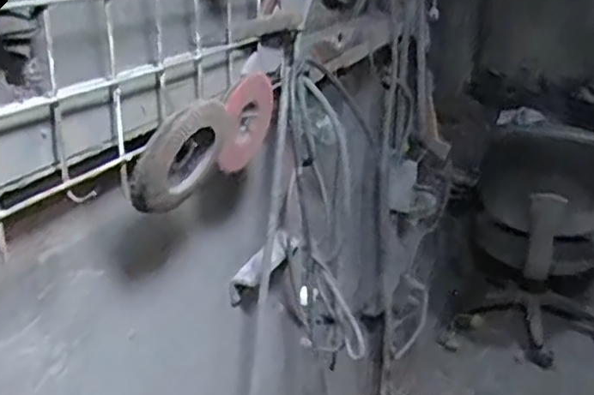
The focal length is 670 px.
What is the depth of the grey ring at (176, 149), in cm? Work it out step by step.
Endpoints: (220, 101), (140, 212)
True size ≈ 10.4 cm
Apparent size = √((220 - 140)² + (212 - 101)²) = 137 px
Distance = focal length · true size / apparent size = 670 · 10.4 / 137 = 50.9 cm
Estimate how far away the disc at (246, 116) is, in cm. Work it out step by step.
Endpoints: (253, 72), (241, 170)
True size ≈ 9.1 cm
Apparent size = √((253 - 241)² + (170 - 72)²) = 99 px
Distance = focal length · true size / apparent size = 670 · 9.1 / 99 = 61.6 cm
